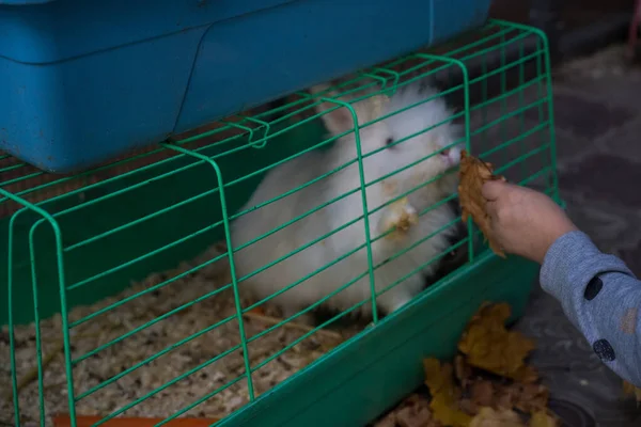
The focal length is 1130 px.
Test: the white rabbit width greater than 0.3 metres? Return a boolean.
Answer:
False
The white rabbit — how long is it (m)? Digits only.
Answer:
0.29
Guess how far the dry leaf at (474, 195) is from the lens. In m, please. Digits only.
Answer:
1.11
